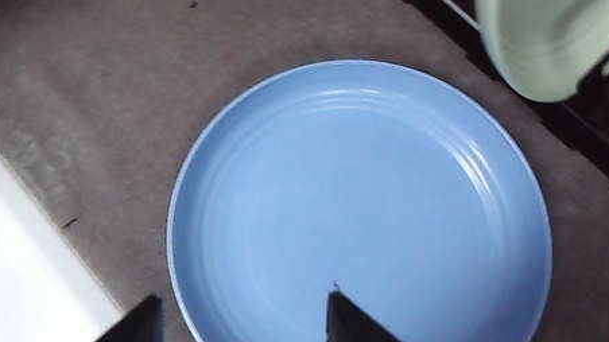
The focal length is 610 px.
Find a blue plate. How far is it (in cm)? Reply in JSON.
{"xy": [359, 238], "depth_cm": 34.0}
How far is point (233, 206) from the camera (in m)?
0.347
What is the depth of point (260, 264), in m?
0.338
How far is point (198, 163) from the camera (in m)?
0.341
